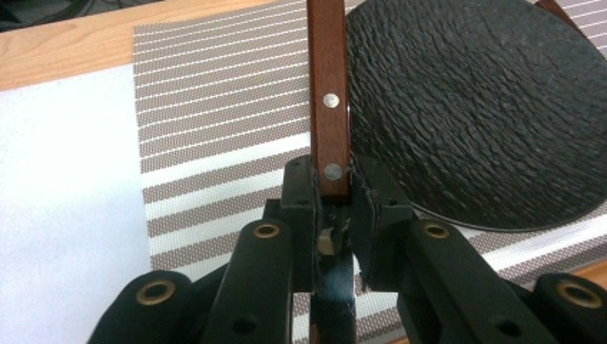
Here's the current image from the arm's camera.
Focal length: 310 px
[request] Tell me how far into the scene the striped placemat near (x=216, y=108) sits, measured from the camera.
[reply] 231 millimeters
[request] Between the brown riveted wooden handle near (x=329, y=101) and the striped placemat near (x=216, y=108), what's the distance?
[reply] 155 millimeters
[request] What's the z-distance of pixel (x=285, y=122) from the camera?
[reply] 226 millimeters
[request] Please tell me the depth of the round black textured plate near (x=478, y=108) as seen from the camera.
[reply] 222 millimeters
